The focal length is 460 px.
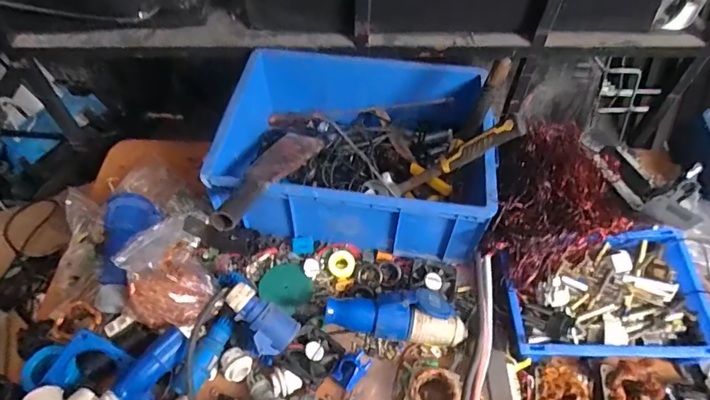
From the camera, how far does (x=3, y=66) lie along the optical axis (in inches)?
52.87

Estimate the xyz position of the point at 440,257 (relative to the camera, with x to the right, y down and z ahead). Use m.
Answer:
(0.157, 0.105, 0.846)

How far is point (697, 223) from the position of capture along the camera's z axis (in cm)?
88.9

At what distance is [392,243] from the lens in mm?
848

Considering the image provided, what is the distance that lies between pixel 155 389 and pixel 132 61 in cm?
137.7

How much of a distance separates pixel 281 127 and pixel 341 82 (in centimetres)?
17.3

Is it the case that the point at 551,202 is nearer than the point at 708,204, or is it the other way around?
the point at 551,202

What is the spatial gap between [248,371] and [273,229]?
0.250 meters

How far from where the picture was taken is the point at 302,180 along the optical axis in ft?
2.992

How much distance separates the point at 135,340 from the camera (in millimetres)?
751

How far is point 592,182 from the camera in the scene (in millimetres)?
732

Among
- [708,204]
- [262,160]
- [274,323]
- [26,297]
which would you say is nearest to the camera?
[274,323]

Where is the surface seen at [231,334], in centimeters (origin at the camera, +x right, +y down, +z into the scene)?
(-20.7, 22.5, 77.4)

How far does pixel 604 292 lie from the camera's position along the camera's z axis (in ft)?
2.444

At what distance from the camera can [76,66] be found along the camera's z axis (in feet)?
5.105

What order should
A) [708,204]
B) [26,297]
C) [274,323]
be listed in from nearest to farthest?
[274,323], [708,204], [26,297]

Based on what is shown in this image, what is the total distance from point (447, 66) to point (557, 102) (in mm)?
608

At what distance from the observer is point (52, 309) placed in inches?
31.95

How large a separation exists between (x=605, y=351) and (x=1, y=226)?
1414 millimetres

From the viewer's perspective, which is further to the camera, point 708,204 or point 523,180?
point 708,204

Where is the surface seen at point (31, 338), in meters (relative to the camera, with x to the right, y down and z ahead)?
(-0.527, 0.225, 0.750)

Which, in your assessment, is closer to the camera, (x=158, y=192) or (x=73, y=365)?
(x=73, y=365)

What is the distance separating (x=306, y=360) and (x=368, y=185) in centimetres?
34.9
